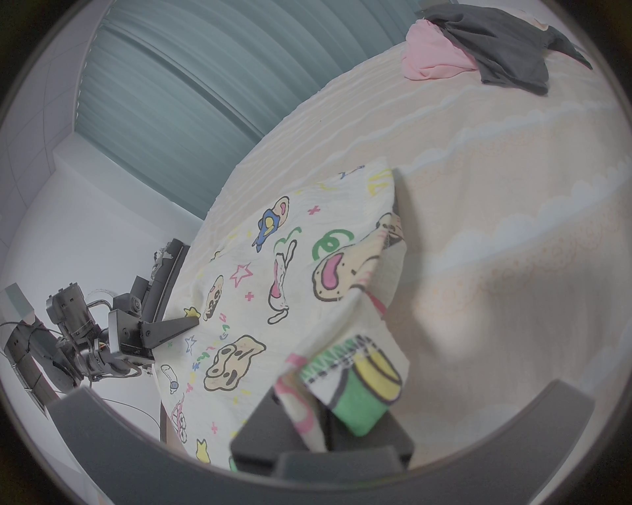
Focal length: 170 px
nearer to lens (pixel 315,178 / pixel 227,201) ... Pixel 315,178.
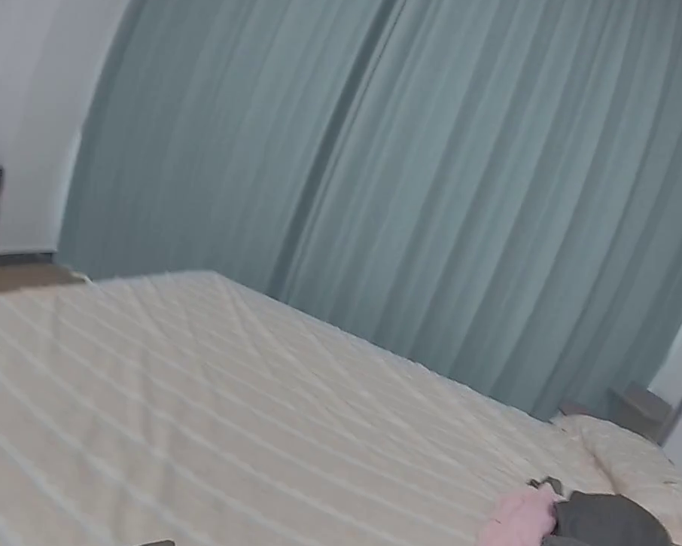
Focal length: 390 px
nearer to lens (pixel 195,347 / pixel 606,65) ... Pixel 195,347.
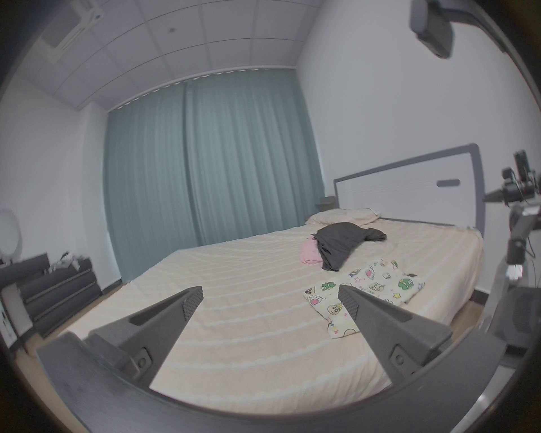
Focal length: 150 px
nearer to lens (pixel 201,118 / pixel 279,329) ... Pixel 279,329.
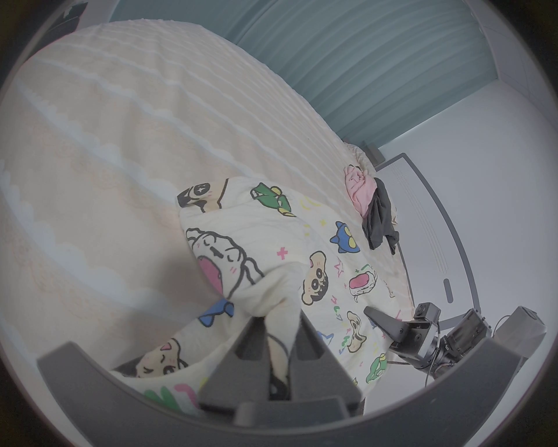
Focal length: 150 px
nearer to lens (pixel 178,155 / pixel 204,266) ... Pixel 204,266.
